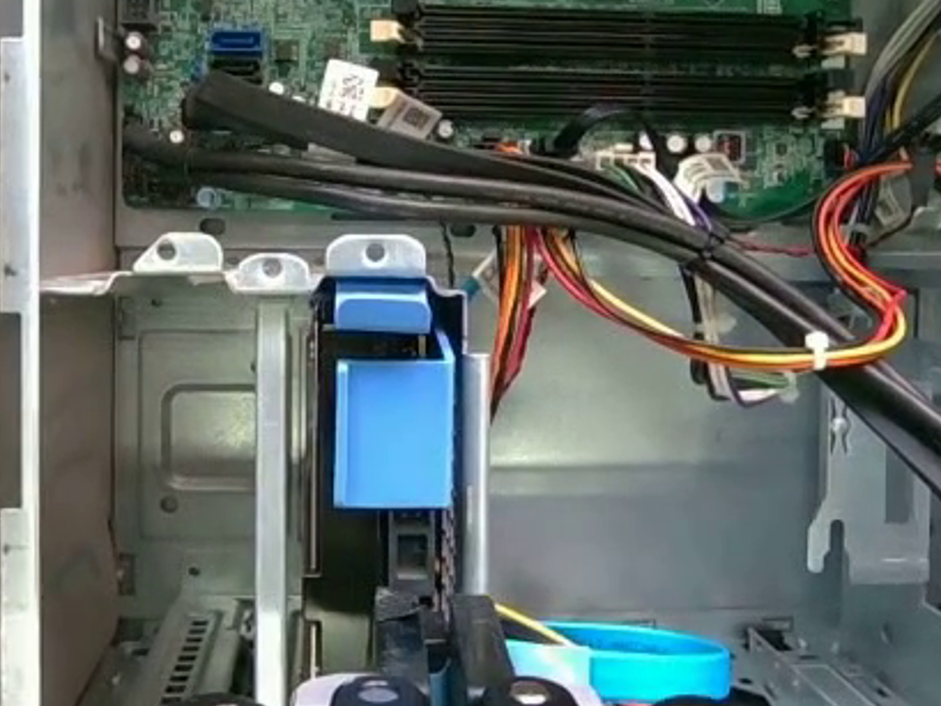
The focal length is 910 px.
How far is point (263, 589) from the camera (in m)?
0.164
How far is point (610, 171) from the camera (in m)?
0.280
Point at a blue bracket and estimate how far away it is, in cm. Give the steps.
Position in the image: (392, 401)
Opposite edges: (395, 281), (395, 509)
Size in the image = 509 - 281 = 228 px
Actual size ≈ 4.0 cm
Distance = focal length · actual size / size in the image = 910 · 4.0 / 228 = 16.0 cm
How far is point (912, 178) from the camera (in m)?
0.271
